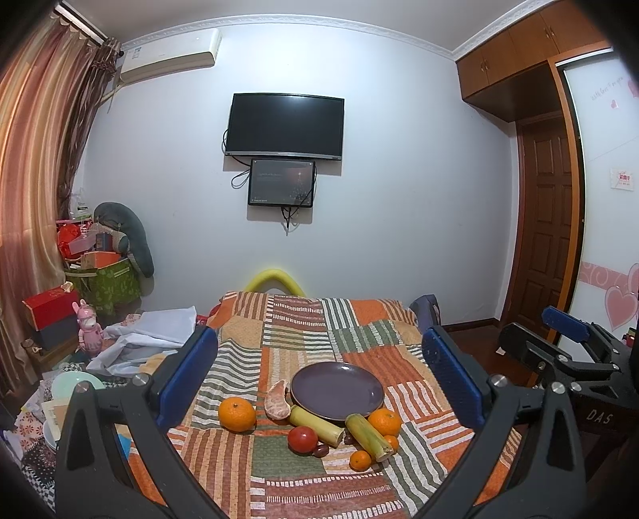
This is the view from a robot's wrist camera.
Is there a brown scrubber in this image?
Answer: No
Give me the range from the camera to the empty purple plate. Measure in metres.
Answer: It's 0.46 m away.
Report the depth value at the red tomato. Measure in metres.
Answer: The camera is 0.30 m from the red tomato.
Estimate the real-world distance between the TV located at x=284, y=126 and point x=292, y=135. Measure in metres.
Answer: I get 0.08 m.
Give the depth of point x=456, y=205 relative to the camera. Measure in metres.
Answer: 1.67 m, roughly.
